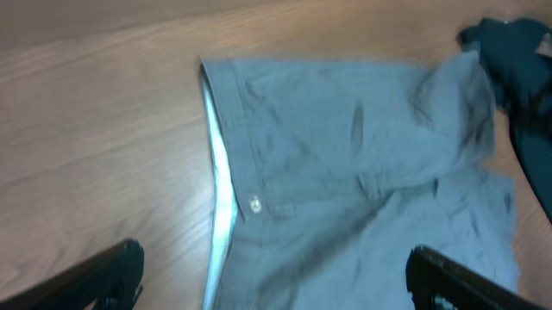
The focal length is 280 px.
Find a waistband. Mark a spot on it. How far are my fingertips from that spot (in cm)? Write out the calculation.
Where the fingertips would meet: pixel (274, 254), depth ≈ 9.5 cm
Waistband: pixel (237, 129), depth ≈ 39.0 cm
Forward = object depth − fingertip depth = 39.0 − 9.5 = 29.5 cm
Right of the fingertips ≈ -5.4 cm
Down from the fingertips ≈ -7.0 cm
Straight-line distance = √(forward² + right² + down²) = √(29.5² + (-5.4)² + (-7.0)²) = 30.8 cm
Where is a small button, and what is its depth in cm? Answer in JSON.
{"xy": [255, 205], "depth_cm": 37.0}
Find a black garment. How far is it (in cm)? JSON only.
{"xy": [517, 59], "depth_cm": 57.8}
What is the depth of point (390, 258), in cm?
40.8
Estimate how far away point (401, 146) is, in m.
0.472
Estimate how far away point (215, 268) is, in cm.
33.5
